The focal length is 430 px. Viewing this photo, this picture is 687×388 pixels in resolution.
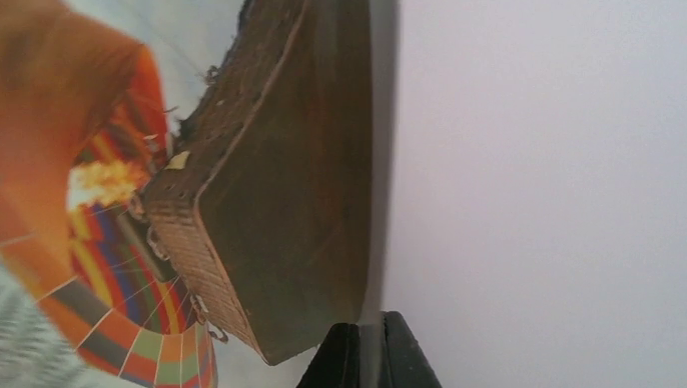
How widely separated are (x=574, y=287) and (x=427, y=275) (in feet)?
0.524

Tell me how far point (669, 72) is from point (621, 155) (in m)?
0.073

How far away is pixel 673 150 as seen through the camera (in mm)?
338

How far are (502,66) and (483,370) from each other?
0.379 metres

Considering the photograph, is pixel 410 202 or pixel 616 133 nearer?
pixel 616 133

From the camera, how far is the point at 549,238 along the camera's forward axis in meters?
0.424

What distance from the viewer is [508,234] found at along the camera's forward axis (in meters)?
0.444

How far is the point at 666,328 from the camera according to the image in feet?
1.315

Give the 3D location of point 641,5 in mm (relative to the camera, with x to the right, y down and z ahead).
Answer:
(220, -139, 309)

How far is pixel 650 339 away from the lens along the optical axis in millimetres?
413

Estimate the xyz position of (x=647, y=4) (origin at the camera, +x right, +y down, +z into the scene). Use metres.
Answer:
(0.223, -0.139, 0.307)

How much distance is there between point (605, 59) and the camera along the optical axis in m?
0.335

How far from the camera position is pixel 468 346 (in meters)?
0.537

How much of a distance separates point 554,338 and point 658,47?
0.314 meters

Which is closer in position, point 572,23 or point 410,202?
point 572,23

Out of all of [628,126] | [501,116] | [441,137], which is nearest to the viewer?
[628,126]

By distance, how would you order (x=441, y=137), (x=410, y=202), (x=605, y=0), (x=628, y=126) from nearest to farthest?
1. (x=605, y=0)
2. (x=628, y=126)
3. (x=441, y=137)
4. (x=410, y=202)

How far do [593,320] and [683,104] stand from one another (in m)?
0.231

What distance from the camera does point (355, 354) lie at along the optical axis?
7.7 centimetres

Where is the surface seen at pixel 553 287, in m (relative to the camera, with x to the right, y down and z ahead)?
(0.220, 0.098, 0.445)

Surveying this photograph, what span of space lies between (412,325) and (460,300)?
0.087m

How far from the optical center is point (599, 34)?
1.081ft

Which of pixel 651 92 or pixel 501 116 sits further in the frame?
pixel 501 116
